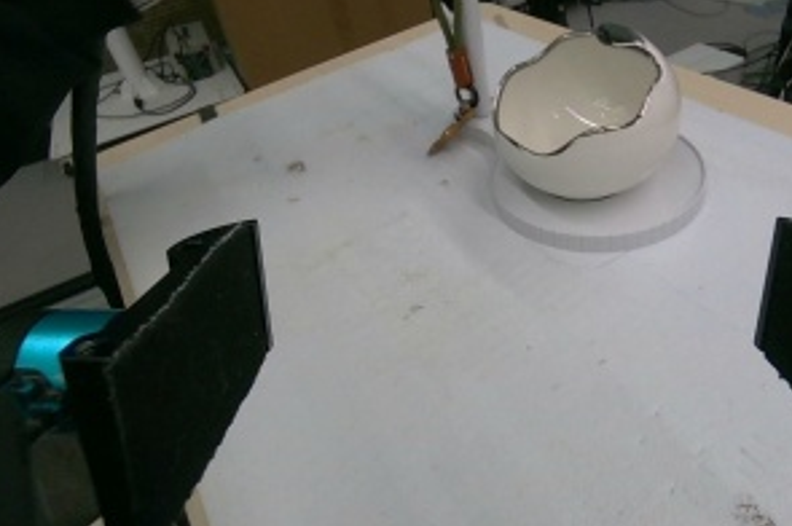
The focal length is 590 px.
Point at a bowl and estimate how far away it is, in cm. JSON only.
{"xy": [586, 106], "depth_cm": 45.9}
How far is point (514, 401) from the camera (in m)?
0.33
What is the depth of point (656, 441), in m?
0.30
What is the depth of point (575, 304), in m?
0.38
